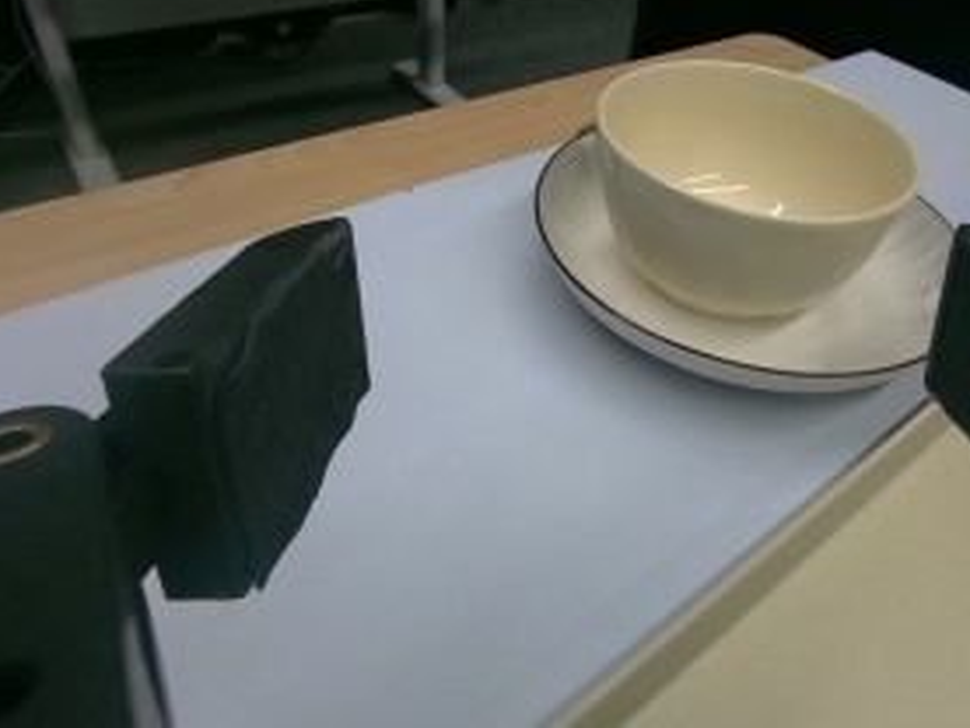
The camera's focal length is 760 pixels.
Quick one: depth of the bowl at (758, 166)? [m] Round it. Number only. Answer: 0.34
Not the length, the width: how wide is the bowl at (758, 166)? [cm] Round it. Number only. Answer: 11
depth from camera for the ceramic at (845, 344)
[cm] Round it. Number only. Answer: 30
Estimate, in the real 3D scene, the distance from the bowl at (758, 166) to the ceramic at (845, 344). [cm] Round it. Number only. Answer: 9
